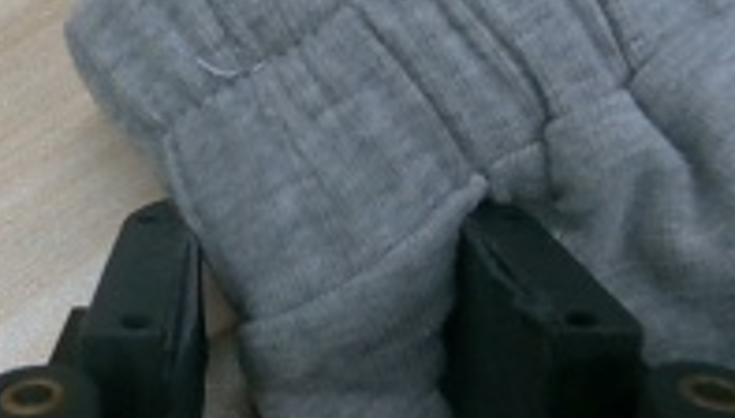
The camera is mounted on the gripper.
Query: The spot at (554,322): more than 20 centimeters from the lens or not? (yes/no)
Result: No
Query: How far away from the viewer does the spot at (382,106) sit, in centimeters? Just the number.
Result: 9.8
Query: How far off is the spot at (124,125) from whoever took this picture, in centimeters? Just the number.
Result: 9.8
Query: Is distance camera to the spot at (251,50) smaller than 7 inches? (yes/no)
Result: Yes
